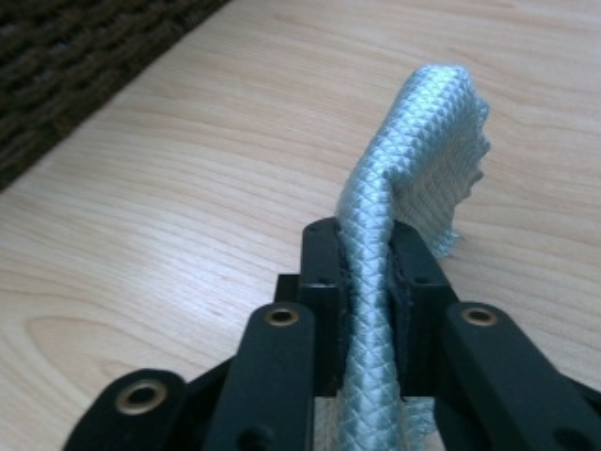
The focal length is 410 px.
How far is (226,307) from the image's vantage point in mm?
161

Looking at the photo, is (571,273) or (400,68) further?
(400,68)

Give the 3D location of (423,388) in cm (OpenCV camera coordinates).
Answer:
(2.4, 3.1, 7.7)

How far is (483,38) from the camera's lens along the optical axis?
0.774 feet

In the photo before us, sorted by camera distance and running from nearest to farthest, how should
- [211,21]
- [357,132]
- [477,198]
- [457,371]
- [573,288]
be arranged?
[457,371]
[573,288]
[477,198]
[357,132]
[211,21]

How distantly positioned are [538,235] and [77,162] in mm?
220

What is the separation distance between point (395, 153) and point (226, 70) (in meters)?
0.179

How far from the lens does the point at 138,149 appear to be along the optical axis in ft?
0.702

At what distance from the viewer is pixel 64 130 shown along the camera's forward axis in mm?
224

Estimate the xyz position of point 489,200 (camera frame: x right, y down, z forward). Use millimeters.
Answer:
(83, -11, 174)

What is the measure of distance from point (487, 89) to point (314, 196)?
114 millimetres

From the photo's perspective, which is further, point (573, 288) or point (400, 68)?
point (400, 68)

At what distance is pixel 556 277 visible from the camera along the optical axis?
0.152 m

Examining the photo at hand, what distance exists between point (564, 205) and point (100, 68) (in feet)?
0.802

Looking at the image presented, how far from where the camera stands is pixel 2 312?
0.559 ft

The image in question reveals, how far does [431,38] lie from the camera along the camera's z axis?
241 mm

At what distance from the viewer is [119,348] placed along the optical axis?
0.157m

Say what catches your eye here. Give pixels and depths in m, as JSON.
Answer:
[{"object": "pale blue cloth", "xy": [414, 160], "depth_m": 0.095}]
